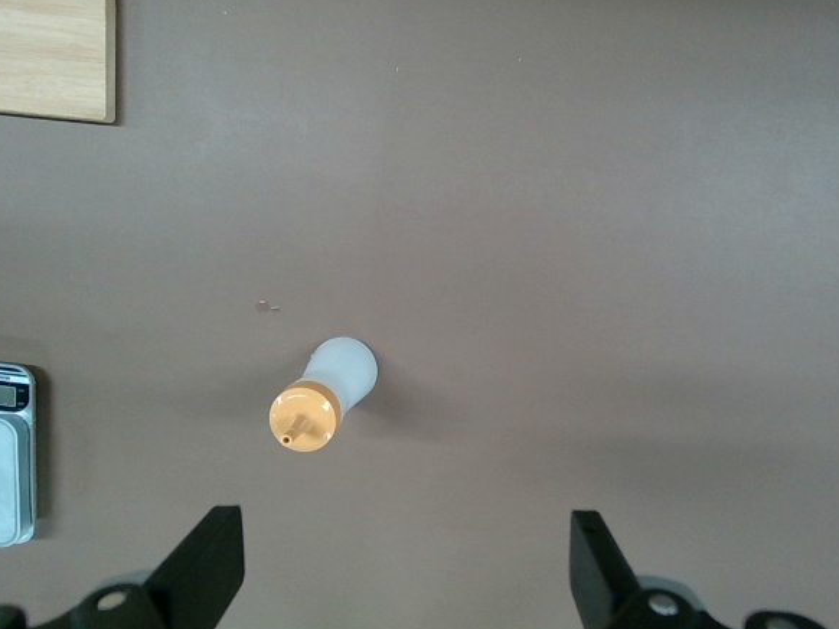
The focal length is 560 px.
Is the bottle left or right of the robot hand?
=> left
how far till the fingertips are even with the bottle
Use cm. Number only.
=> 27
